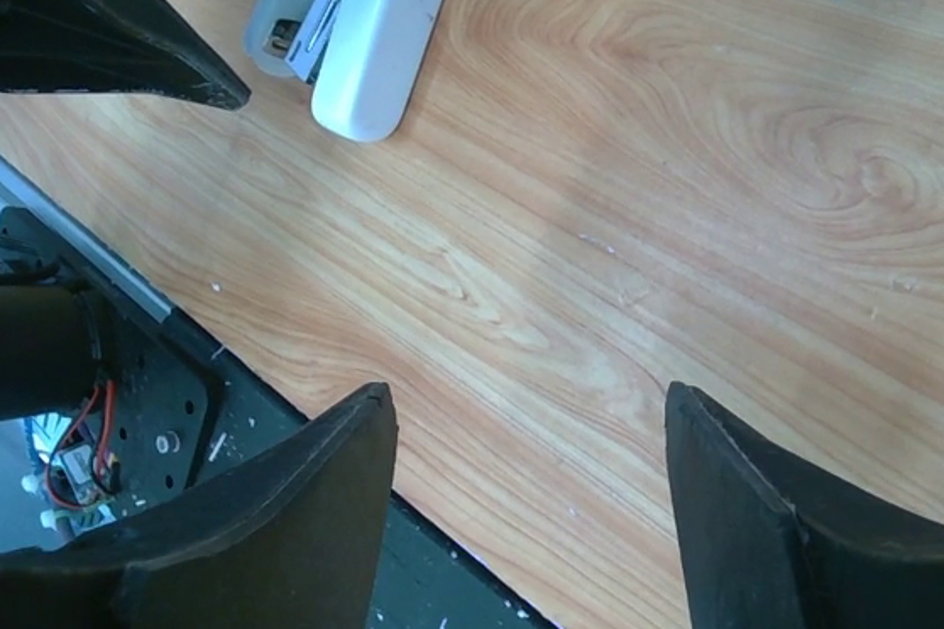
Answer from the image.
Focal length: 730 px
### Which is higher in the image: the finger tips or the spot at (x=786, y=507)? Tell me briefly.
In the image, the finger tips appear higher than the spot at (x=786, y=507).

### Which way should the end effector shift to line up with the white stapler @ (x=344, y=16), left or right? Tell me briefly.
The white stapler @ (x=344, y=16)? left.

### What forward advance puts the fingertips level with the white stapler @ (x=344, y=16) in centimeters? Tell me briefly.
13.8 centimeters more.

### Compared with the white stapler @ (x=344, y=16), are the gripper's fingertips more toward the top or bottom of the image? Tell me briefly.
The gripper's fingertips are nearer the bottom of the image than the white stapler @ (x=344, y=16).

